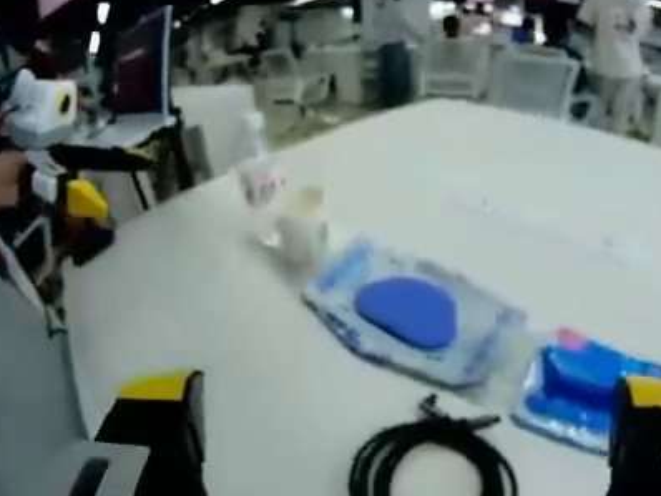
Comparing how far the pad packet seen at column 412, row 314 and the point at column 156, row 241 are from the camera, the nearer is the pad packet seen at column 412, row 314.
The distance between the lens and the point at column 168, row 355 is 13.6 in.
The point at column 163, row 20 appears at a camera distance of 21.7 in.
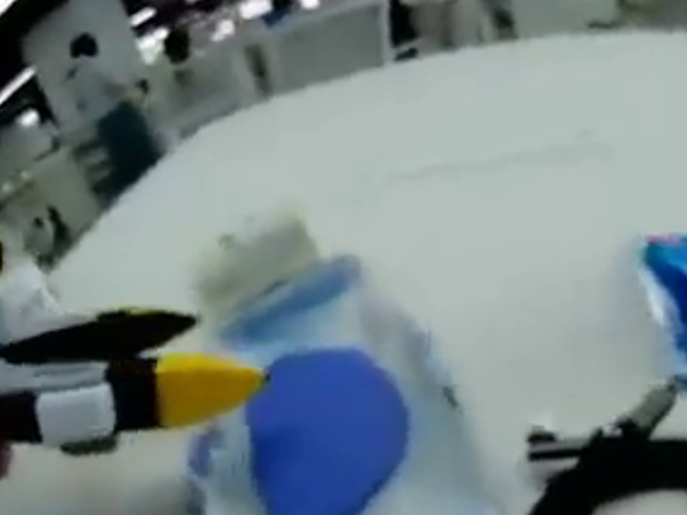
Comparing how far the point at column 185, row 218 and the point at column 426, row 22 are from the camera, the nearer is the point at column 185, row 218.
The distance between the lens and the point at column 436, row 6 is 95.2 in.
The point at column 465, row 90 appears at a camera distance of 25.4 in.
